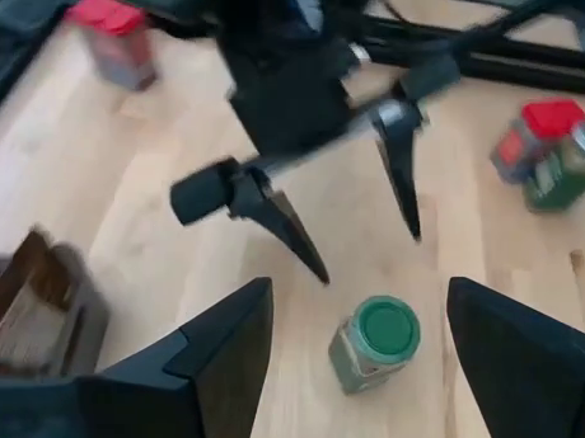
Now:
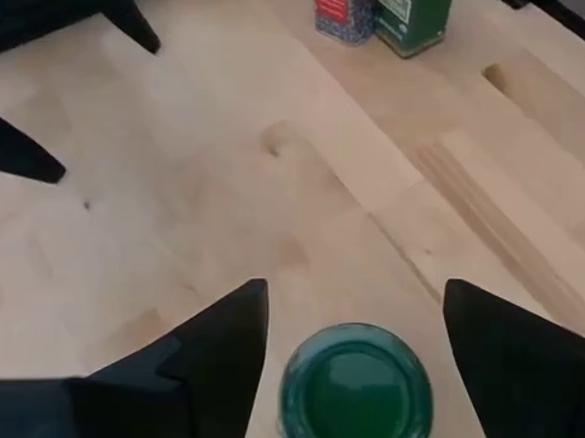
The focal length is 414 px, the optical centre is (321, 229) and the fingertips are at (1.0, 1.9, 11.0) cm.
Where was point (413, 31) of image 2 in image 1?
[545, 200]
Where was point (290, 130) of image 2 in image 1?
[430, 203]
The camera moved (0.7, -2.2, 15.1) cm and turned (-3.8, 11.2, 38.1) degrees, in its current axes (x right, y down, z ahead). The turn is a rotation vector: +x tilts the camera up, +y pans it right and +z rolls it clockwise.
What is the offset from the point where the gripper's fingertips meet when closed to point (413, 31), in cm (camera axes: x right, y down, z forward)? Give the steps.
In image 1: (545, 200)
Lens distortion: small
Corrected for the turn = (545, 200) rotated by (3.8, -11.2, -38.1) degrees = (389, 77)
Parallax in y = 77 − 31 = 46 px
Pixels from centre = 77 − 229 = -152 px
Depth = (focal length × move down − pixels from centre × move ahead) ÷ parallax = (414 × (-2.2) − (-152) × 15.1) ÷ 46 = (-910.8 − (-2295.2)) ÷ 46 = 1384.4 ÷ 46 = 30.1 cm
Right of the camera ≈ 6.8 cm
Down from the camera ≈ -14.7 cm
Offset = (right, down, depth) − fingertips = (6.8, -14.7, 30.1) − (1.0, 1.9, 11.0) = (5.8, -16.6, 19.1) cm
Between the fingers? no
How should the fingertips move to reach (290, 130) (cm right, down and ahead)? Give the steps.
In image 1: (430, 203)
Lens distortion: small, but the shift is too small to rely on once the turn is undone
Depth by eye ≈ 29.6 cm
Right of the camera = (x − centre x) × depth ÷ focal length = (290 − 321) × 29.6 ÷ 414 = -2.2 cm
Down from the camera = (y − centre y) × depth ÷ focal length = (130 − 229) × 29.6 ÷ 414 = -7.1 cm
Offset = (right, down, depth) − fingertips = (-2.2, -7.1, 29.6) − (1.0, 1.9, 11.0) = (-3.2, -9.0, 18.6) cm
Between the fingers? no
